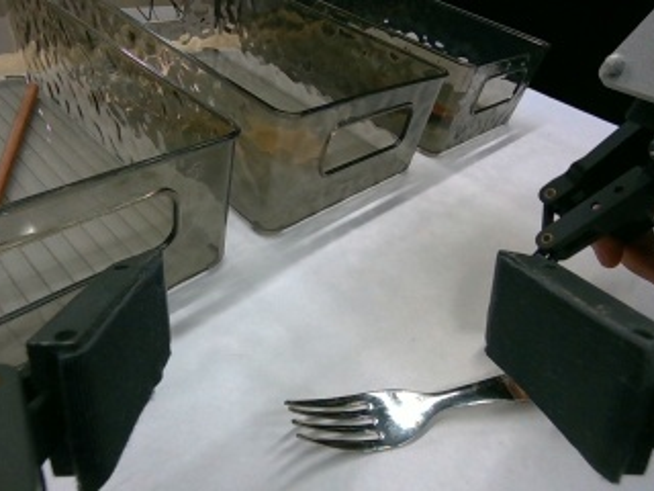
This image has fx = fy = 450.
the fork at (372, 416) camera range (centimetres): 18.4
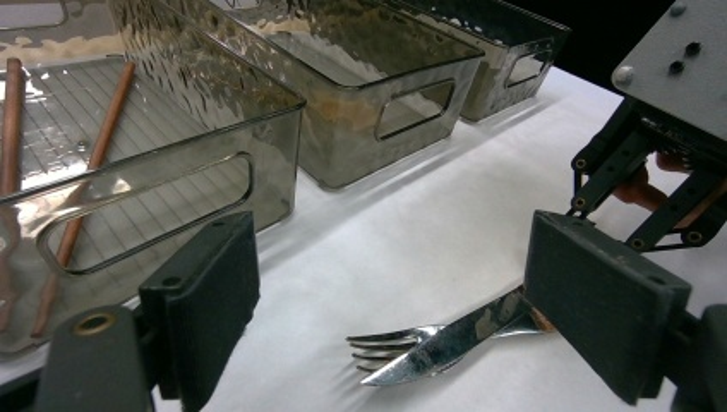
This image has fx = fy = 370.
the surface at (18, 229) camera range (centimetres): 11.8
